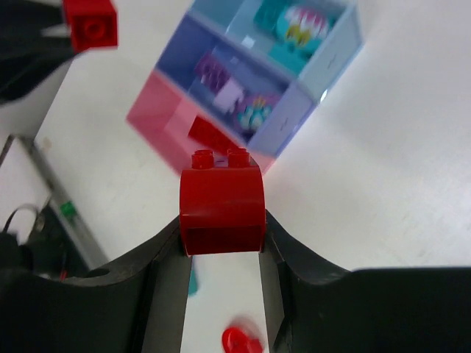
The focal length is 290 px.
From this vantage point, how far off is the red lego @ (223, 217), in millimeters? Answer in a sentence.
The depth is 112 millimetres.

To grasp the red lego @ (223, 217), what opening width is needed, in millimeters? Tell me briefly.
33 millimetres, roughly.

